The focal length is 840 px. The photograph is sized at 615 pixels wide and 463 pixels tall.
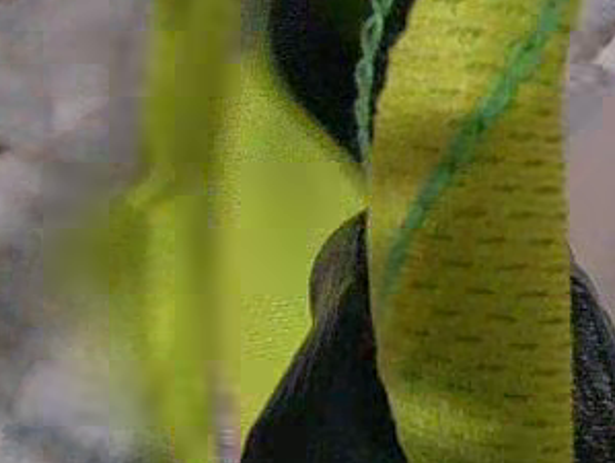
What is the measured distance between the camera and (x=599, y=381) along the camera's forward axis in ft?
0.206

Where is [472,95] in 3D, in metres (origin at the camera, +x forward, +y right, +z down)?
(0.055, 0.011, -0.009)

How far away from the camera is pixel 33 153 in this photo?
98.5cm

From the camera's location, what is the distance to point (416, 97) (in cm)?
5.7

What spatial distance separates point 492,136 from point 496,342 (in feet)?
0.045

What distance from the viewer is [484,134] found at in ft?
0.180

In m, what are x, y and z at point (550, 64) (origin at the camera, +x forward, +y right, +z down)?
(0.055, 0.017, -0.011)

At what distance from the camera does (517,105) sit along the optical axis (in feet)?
0.180

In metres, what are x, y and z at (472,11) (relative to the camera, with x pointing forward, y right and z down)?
(0.055, 0.011, -0.015)

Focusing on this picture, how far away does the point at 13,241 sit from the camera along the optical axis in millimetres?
927

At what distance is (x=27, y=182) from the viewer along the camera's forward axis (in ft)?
3.163

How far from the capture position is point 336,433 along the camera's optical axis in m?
0.062

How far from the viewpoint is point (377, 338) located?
6.2 cm
